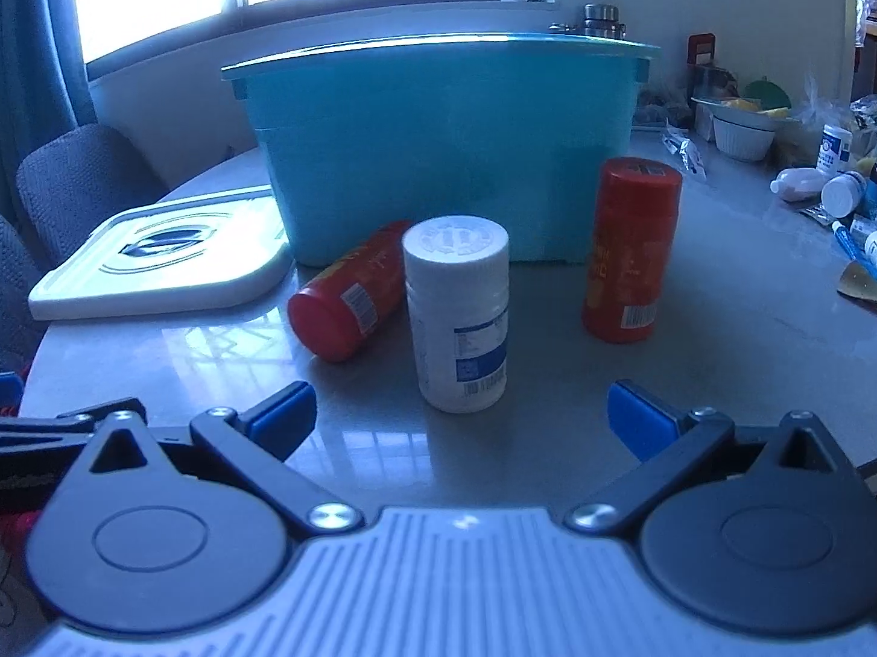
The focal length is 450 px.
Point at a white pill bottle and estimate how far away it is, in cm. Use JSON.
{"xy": [458, 308], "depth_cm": 18.8}
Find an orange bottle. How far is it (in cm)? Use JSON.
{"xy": [348, 301], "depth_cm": 24.5}
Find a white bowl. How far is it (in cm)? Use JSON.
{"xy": [740, 132], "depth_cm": 58.0}
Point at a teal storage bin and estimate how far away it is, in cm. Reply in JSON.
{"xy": [422, 138], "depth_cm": 28.6}
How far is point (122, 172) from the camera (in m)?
0.804
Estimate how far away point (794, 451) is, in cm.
6.9
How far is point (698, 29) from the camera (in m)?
0.738
